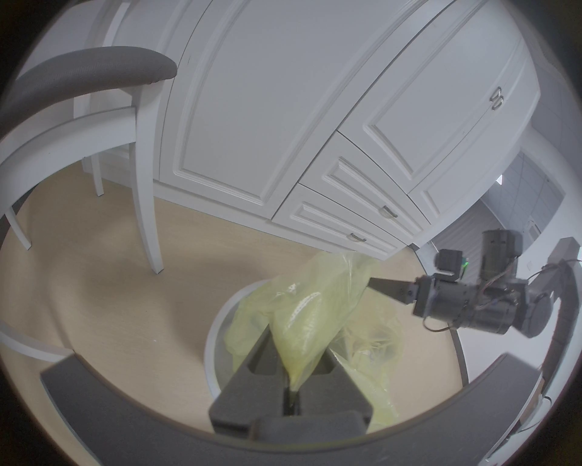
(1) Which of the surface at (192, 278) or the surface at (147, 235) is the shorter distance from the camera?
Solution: surface at (147, 235)
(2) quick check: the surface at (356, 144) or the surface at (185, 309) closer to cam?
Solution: surface at (185, 309)
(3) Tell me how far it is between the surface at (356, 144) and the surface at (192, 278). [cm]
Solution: 57.5
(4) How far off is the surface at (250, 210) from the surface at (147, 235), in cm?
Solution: 33.7
